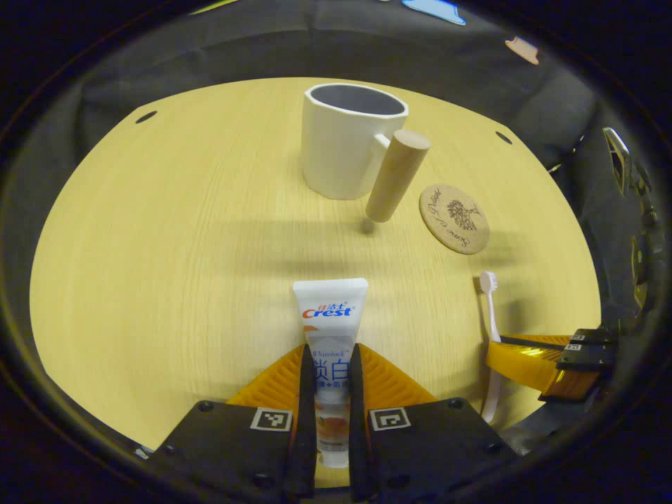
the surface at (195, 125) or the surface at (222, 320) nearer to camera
The surface at (222, 320)
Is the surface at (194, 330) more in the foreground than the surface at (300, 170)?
Yes
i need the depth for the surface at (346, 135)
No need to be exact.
139 millimetres
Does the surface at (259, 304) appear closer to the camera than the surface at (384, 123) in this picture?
No
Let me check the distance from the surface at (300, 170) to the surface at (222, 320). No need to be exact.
181 millimetres
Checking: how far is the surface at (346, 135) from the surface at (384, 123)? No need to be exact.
29 millimetres
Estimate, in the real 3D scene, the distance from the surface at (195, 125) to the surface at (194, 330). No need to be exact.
336 millimetres
